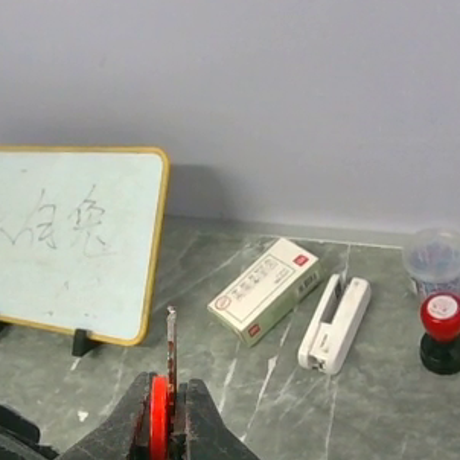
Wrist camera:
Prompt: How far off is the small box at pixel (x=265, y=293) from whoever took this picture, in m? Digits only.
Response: 0.604

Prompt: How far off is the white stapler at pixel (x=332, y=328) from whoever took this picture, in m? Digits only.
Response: 0.562

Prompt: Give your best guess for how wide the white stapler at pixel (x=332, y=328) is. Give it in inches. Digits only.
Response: 1.6

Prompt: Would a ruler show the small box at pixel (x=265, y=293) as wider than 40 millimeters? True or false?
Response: true

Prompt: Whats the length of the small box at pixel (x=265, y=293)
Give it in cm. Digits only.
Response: 11.2

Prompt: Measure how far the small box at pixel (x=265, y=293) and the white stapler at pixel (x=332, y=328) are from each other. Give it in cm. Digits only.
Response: 7.9

